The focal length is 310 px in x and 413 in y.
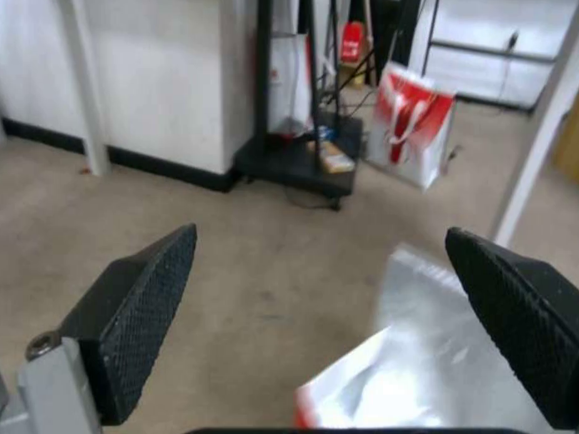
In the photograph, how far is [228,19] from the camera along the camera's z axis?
2.862 ft

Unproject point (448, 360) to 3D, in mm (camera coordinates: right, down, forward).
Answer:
(167, 113, 312)

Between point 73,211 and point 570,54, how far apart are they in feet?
4.00

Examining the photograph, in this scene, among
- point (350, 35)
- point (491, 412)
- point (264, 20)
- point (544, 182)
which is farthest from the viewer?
point (350, 35)

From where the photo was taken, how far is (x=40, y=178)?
0.98m

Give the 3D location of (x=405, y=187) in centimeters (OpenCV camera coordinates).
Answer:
(46.8, -8.7, 120.9)

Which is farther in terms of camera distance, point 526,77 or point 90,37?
point 526,77

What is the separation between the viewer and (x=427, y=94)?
1.12 m

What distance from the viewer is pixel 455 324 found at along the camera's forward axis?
0.30 m

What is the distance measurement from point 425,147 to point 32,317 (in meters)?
1.22

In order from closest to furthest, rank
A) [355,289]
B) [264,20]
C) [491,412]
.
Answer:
[491,412]
[355,289]
[264,20]

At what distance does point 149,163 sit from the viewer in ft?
3.46

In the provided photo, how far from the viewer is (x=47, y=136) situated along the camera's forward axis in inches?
44.94

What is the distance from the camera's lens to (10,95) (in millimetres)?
1120

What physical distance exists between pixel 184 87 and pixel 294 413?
76.3 centimetres

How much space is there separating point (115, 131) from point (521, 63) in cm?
280.9

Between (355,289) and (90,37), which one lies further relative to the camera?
(90,37)

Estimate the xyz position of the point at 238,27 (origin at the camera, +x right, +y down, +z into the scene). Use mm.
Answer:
(-157, -439, 939)

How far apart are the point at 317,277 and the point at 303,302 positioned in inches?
3.43

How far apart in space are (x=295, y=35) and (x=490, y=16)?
6.993 feet

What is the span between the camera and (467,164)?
4.881 feet

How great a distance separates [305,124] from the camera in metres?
1.12

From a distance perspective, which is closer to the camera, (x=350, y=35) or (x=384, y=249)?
(x=384, y=249)
